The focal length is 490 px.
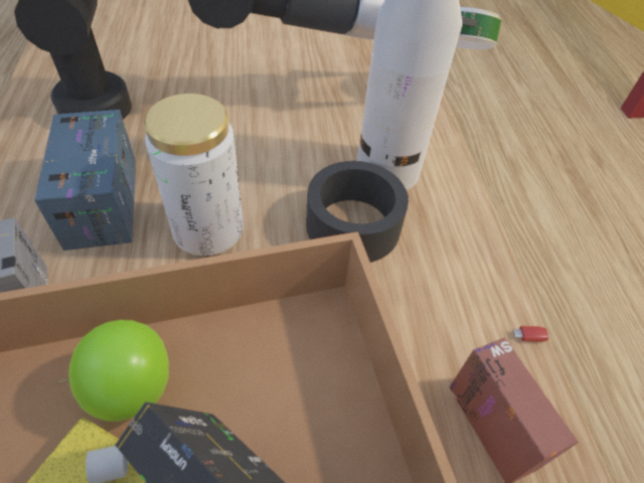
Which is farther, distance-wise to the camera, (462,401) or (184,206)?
(184,206)

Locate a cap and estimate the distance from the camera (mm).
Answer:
[106,465], 316 mm

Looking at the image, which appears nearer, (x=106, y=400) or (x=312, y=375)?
(x=106, y=400)

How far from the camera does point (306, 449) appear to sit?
37.8cm

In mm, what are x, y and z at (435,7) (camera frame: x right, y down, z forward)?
(94, -194, 407)

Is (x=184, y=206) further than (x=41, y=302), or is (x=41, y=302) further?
(x=184, y=206)

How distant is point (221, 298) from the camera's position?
0.44 m

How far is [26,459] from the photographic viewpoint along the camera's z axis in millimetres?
363

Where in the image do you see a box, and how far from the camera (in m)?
[509, 412], 0.340 m

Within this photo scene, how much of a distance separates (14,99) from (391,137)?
0.49m

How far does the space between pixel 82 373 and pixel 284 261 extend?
172 millimetres

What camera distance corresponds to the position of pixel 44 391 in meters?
0.40

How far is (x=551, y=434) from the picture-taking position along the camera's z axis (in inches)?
12.84

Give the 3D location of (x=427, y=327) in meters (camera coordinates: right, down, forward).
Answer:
(0.097, 0.080, 0.454)

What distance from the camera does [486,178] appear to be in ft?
5.99

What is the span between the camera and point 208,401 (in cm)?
39.7

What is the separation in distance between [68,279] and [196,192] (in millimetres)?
163

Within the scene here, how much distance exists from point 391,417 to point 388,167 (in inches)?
10.34

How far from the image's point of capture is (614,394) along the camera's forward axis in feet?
4.32
